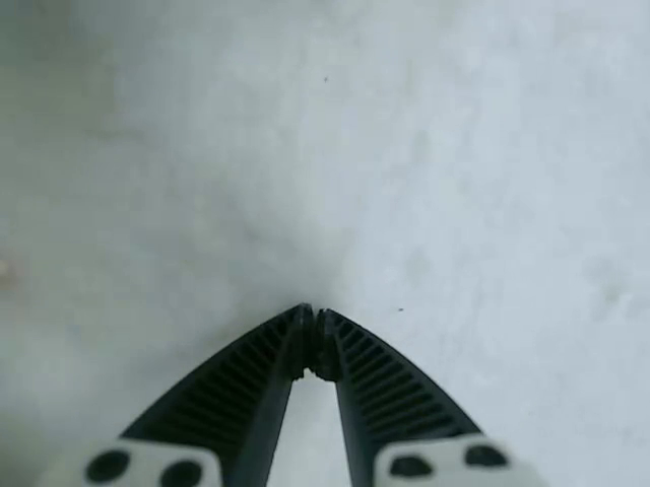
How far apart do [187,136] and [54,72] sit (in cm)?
3.4

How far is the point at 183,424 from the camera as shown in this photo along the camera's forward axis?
0.281ft

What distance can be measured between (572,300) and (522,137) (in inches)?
2.16

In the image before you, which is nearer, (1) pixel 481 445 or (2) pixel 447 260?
(1) pixel 481 445

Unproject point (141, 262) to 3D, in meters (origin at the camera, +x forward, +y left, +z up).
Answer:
(0.123, 0.052, -0.005)

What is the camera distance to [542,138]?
0.452ft

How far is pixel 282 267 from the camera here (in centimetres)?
13.1

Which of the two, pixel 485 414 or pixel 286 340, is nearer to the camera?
pixel 286 340

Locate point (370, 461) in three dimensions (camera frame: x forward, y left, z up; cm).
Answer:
(7.9, -0.6, -3.8)

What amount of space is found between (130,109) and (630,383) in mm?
178

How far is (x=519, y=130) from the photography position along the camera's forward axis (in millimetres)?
136

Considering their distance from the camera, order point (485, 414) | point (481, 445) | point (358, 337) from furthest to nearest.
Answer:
1. point (485, 414)
2. point (358, 337)
3. point (481, 445)

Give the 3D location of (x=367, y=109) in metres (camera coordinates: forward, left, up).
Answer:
(0.126, -0.009, 0.037)

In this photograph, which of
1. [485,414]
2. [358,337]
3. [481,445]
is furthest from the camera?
[485,414]

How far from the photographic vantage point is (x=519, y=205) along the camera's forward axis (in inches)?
5.53

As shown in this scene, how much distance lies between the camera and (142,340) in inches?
5.01

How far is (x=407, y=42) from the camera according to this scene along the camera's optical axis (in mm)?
125

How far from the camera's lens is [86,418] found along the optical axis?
0.129 m

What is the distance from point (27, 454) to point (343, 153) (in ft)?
0.393

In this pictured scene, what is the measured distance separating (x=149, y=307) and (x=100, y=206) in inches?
1.18

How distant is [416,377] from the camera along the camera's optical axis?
0.097 meters

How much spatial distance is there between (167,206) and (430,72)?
81 millimetres

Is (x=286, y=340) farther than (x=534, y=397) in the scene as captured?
No
